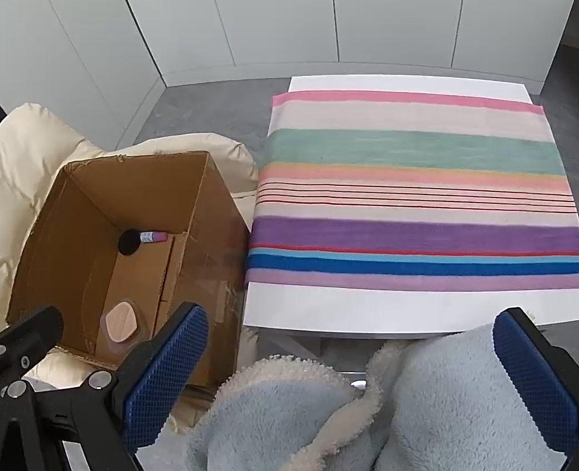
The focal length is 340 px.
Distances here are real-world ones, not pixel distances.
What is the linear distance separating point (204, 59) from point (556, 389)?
162.8 centimetres

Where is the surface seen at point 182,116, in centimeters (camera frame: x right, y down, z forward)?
(-49.6, -51.6, 142.3)

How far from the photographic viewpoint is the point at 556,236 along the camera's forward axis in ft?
1.418

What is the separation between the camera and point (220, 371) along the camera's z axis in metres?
0.440

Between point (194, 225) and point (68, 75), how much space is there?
3.535 feet

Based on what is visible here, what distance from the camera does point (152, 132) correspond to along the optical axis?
55.97 inches

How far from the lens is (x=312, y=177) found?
574 mm

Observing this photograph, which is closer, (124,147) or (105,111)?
(105,111)

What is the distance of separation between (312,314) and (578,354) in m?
0.842

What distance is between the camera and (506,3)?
81.6 cm

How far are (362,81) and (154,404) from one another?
0.718 metres

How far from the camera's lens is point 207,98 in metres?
1.447

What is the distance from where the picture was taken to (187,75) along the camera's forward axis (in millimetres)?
1481

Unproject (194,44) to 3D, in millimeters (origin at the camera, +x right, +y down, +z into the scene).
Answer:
(-453, -818, 1312)

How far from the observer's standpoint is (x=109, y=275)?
603 mm

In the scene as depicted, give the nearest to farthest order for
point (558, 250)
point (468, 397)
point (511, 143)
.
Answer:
point (468, 397)
point (558, 250)
point (511, 143)

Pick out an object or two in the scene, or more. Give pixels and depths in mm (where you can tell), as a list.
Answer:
- fluffy light-blue garment (403, 442): 304 mm
- white table (414, 312): 441 mm
- open cardboard box (67, 214): 496 mm
- striped cloth (419, 203): 512 mm
- clear case (121, 320)

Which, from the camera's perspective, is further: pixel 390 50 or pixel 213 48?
pixel 213 48
